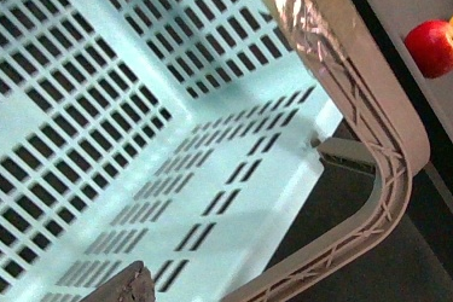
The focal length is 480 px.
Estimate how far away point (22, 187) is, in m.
0.360
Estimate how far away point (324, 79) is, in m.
0.157
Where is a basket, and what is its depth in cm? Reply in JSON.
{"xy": [117, 106], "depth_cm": 42.7}
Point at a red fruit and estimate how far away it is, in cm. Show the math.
Position in the image: (434, 44)
Endpoints: (422, 23), (450, 70)
Size in pixels = √((450 - 422)² + (70 - 23)²) = 55 px
Real size ≈ 9.3 cm
Distance from the camera = focal length × real size / size in pixels = 480 × 9.3 / 55 = 81.2 cm
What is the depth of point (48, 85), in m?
0.389
